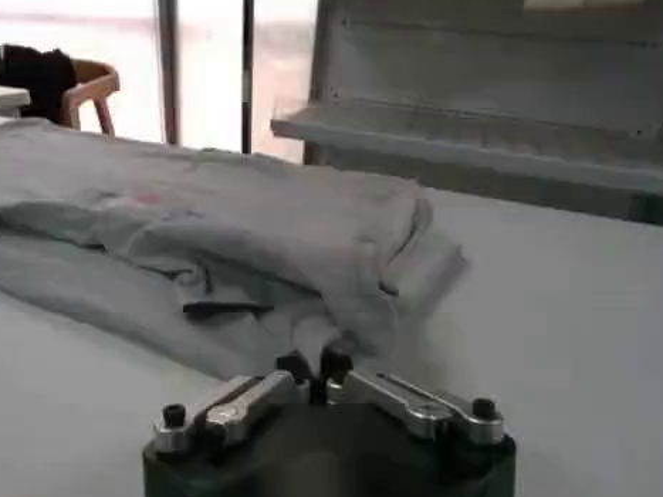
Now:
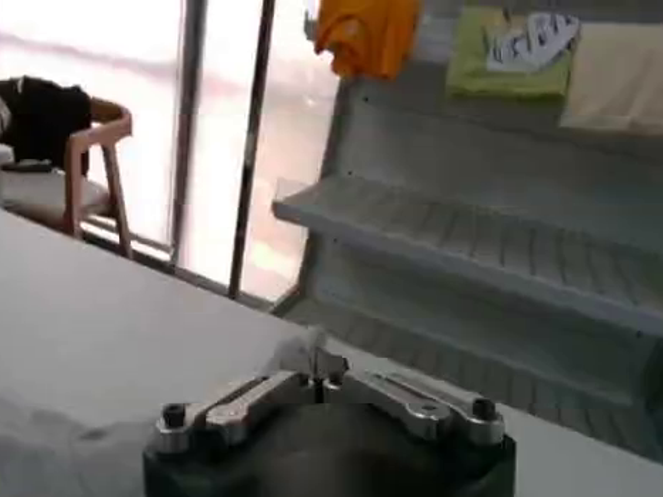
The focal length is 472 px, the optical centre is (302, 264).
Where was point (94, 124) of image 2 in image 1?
[80, 84]
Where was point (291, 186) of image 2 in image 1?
[287, 107]
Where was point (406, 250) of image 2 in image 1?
[397, 146]
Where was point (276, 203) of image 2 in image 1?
[274, 123]
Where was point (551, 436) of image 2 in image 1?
[529, 209]
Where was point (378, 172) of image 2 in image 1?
[362, 91]
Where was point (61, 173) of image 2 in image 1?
hidden
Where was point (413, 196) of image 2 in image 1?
[397, 108]
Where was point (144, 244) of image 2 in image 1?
hidden
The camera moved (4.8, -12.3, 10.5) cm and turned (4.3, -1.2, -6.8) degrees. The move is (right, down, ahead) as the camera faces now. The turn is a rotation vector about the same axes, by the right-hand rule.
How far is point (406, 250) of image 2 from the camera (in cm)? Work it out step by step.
Match in image 1: (397, 146)
Lens distortion: small
Without the rotation = (397, 146) rotated by (-4.3, 1.2, 6.8) degrees = (417, 195)
Parallax in y = 195 - 250 = -55 px
Pixels from centre = 195 - 264 = -69 px
Depth = (focal length · move down - pixels from centre · move ahead) / parallax = (472 · (-12.3) - (-69) · 10.5) / (-55) = (-5805.6 - (-724.5)) / (-55) = -5081.1 / (-55) = 92.4 cm
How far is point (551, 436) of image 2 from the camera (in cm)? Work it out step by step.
Match in image 1: (529, 209)
Lens distortion: small
Without the rotation = (529, 209) rotated by (-4.3, 1.2, 6.8) degrees = (543, 272)
Parallax in y = 272 - 436 = -164 px
Pixels from centre = 272 - 264 = 8 px
Depth = (focal length · move down - pixels from centre · move ahead) / parallax = (472 · (-12.3) - 8 · 10.5) / (-164) = (-5805.6 - 84) / (-164) = -5889.6 / (-164) = 35.9 cm
